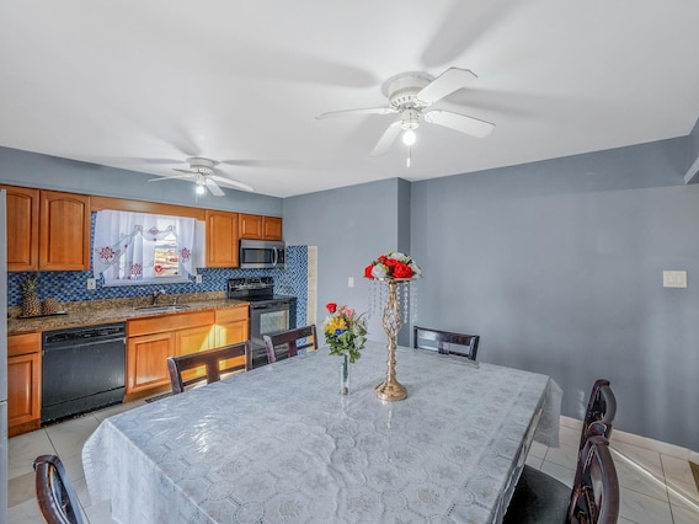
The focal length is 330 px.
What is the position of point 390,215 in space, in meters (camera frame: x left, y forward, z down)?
(-0.45, 3.65, -0.51)

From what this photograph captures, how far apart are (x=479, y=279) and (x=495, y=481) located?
2.51m

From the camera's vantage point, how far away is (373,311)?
149 inches

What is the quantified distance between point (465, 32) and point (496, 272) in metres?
2.37

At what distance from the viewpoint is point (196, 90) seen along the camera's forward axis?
1784 millimetres

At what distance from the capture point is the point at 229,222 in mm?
4315

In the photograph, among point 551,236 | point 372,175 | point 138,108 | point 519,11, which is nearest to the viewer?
point 519,11

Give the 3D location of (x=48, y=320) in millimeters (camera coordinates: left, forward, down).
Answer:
(2549, 2818, 494)

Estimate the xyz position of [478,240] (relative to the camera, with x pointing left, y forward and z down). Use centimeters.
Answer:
(-129, 336, -22)

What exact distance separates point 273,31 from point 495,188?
8.52 feet

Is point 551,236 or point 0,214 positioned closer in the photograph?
point 0,214

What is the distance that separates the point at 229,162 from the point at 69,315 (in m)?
2.05

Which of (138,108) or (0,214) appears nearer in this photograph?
(0,214)

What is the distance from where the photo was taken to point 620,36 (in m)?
1.34

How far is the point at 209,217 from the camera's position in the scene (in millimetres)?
4123

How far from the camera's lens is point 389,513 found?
0.89 meters

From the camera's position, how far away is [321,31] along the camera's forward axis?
1.32 metres

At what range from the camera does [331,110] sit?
6.49 ft

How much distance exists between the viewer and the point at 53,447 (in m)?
2.48

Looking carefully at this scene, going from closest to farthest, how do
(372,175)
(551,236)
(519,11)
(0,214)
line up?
(519,11) < (0,214) < (551,236) < (372,175)

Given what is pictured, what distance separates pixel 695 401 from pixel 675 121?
76.4 inches

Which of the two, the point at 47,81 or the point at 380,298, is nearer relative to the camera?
the point at 47,81

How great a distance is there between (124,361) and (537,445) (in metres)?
3.62
